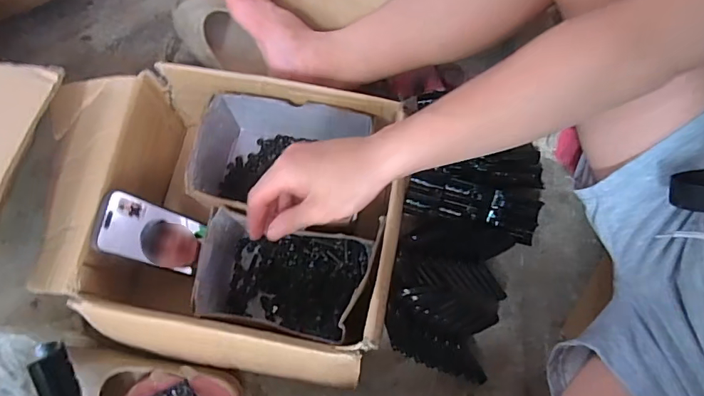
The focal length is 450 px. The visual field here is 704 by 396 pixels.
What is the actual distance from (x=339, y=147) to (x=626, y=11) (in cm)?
24.8

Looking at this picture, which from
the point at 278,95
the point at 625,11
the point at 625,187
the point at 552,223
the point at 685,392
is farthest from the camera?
the point at 552,223

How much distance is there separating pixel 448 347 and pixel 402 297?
3.37 inches

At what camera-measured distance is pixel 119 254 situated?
502 millimetres

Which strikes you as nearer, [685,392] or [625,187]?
[685,392]

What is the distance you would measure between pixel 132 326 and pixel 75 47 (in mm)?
510

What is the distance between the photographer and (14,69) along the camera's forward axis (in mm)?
533

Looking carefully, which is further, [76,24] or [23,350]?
[76,24]

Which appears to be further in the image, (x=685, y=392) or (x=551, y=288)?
(x=551, y=288)

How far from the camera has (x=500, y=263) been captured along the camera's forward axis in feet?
1.999

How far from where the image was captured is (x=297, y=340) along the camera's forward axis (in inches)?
18.04

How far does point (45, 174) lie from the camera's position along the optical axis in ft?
2.169

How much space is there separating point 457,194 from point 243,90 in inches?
12.31

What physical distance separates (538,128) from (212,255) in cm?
37.5

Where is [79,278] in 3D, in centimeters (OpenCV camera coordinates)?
(-28.5, 8.5, 47.3)

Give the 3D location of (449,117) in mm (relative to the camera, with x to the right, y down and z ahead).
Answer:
(80, -66, 371)

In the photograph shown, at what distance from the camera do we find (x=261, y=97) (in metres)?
0.570

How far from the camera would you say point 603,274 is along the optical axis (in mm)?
597

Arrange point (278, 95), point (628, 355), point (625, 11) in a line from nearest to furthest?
point (625, 11)
point (628, 355)
point (278, 95)

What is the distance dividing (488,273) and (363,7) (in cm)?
40.0

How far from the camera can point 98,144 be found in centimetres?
53.6

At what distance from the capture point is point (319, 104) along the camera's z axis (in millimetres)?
562

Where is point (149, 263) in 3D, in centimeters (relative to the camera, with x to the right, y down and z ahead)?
(-23.7, 7.6, 53.1)
